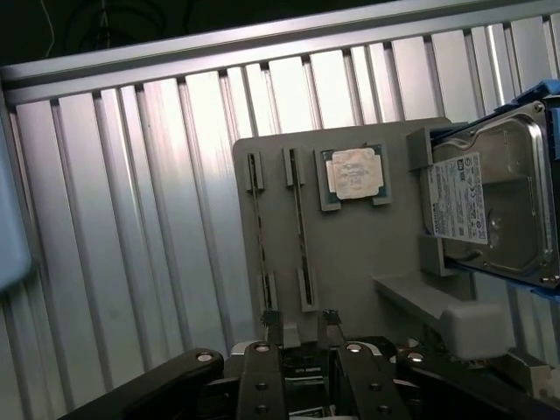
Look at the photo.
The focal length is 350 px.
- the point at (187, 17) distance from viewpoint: 1106 mm.
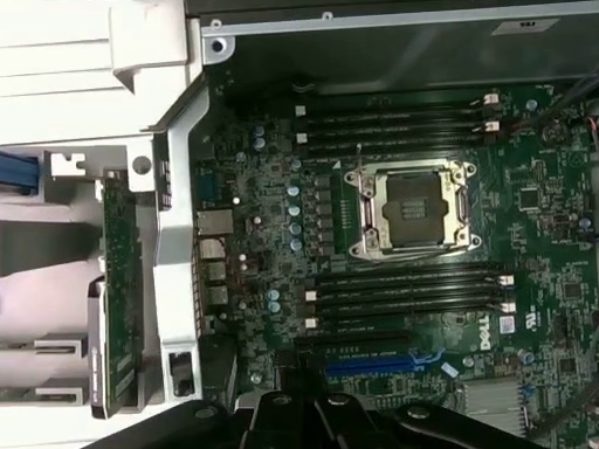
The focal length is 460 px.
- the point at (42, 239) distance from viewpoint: 274 mm.
